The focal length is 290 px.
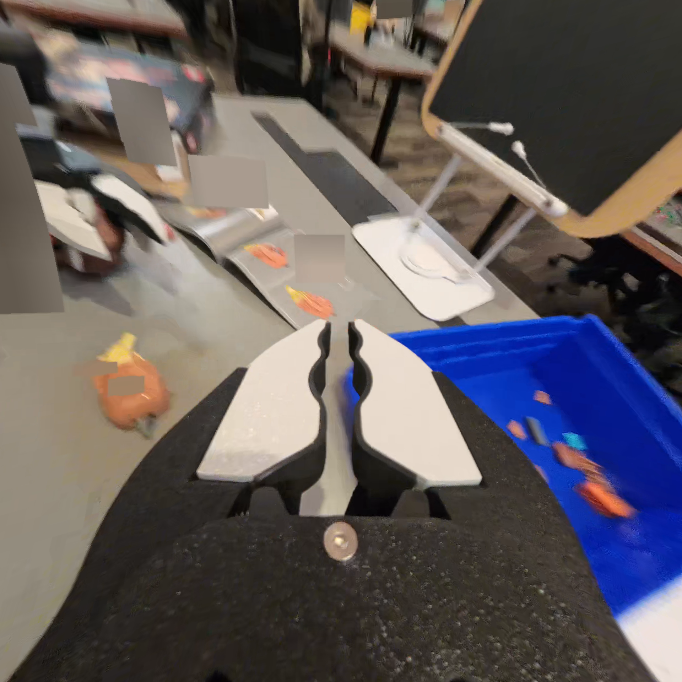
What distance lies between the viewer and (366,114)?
3258 mm

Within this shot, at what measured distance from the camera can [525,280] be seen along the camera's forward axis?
2028 millimetres

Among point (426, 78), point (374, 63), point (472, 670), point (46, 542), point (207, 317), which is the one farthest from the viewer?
point (426, 78)

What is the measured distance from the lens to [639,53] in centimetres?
27.6

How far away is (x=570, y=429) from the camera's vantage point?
1.167 feet

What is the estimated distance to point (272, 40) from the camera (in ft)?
5.820

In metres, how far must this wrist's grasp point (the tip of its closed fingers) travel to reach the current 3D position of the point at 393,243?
0.400

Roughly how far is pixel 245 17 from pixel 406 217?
2214mm

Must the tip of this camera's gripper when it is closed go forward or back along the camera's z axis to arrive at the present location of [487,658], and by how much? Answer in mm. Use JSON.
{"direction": "back", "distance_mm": 106}

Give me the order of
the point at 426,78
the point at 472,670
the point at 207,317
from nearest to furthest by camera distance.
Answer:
the point at 472,670 → the point at 207,317 → the point at 426,78

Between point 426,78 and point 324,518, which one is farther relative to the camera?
point 426,78

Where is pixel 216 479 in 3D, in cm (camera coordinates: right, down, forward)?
(-2.7, 3.1, 6.3)

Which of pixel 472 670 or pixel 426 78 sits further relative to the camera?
pixel 426 78

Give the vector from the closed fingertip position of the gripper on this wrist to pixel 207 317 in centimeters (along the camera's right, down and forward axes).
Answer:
(-15.9, -2.0, 19.6)

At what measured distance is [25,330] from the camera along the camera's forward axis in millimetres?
286

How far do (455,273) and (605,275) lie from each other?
1987 millimetres

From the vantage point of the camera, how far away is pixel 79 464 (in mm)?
235

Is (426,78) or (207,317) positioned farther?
(426,78)

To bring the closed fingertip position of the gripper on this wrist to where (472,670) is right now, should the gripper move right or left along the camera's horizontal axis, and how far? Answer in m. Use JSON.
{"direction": "right", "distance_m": 0.018}

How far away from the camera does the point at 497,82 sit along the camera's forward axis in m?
0.365

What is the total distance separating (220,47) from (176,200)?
4376 millimetres

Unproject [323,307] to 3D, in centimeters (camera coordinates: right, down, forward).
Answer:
(-2.4, -4.5, 38.3)

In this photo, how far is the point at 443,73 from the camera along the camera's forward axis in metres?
0.411

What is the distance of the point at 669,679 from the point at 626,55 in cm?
56.3

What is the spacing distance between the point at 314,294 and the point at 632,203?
0.362 meters

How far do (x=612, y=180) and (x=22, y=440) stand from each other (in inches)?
24.08

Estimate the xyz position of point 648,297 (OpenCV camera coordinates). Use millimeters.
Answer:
(1693, -240, 1578)
